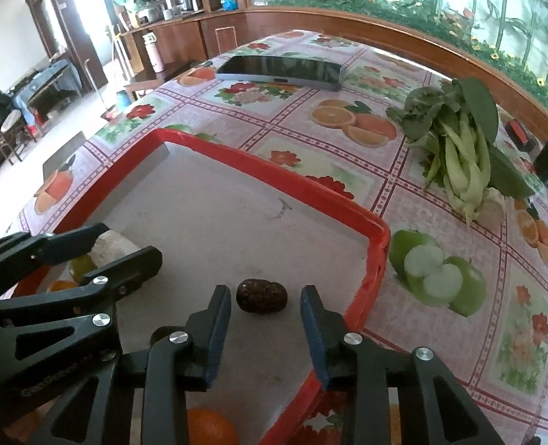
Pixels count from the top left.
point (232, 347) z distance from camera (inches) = 4.6
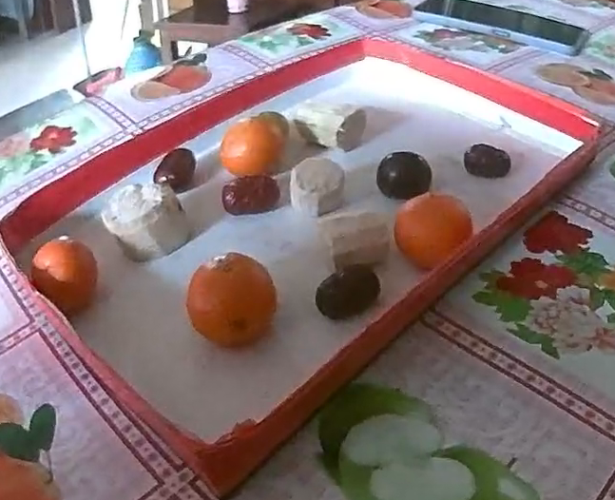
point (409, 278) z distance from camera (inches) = 10.2
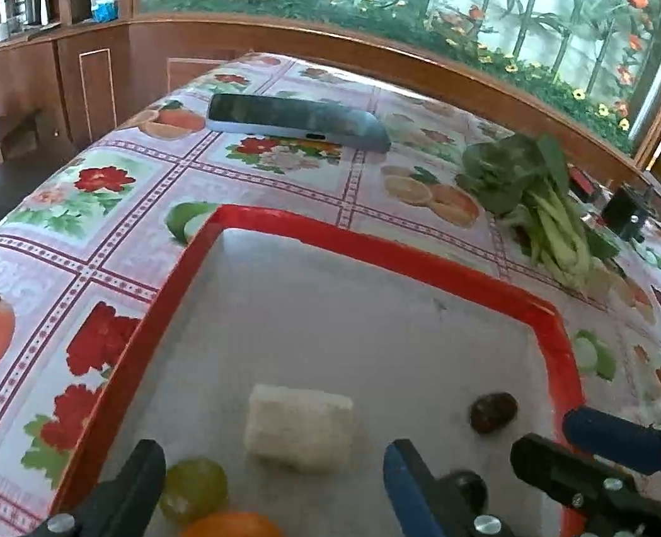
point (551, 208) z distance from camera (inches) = 11.1
